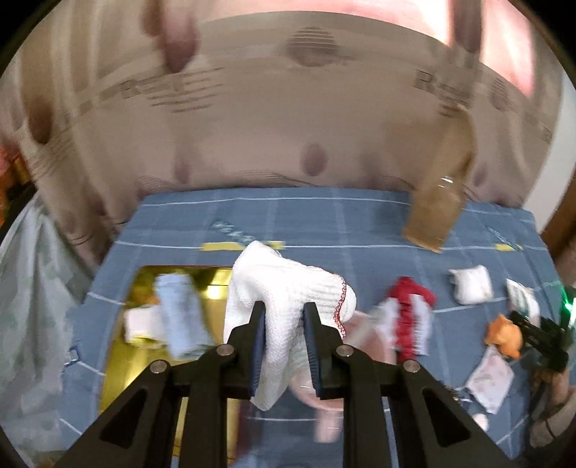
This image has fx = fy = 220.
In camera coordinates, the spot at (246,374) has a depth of 67 mm.
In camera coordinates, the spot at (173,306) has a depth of 230 mm.
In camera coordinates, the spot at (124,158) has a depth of 389 mm.
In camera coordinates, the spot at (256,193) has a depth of 447 mm.
